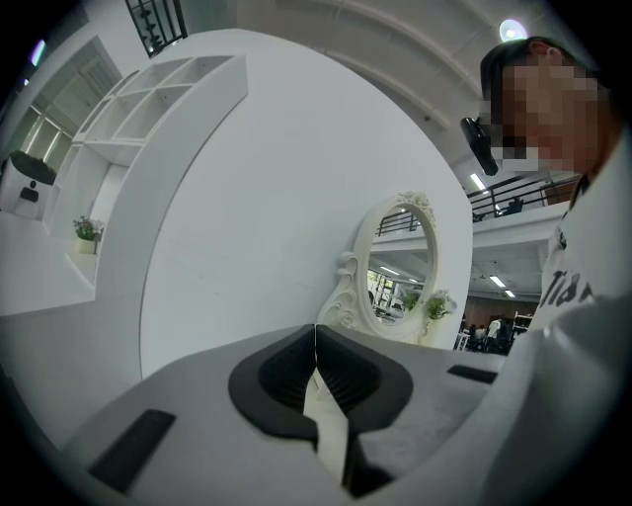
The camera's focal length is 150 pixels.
**Which has the larger depth value, the spot at (383, 252) or the spot at (271, 272)?**
spot at (383, 252)

**Could you check which is nearer to the camera, the spot at (309, 300) or the spot at (398, 165)?**
spot at (309, 300)

**From where this photo was taken, how far away is the spot at (375, 291) (centimeters)?**
61

**What distance separates the spot at (396, 255) from the camera (centimeters)?**
67

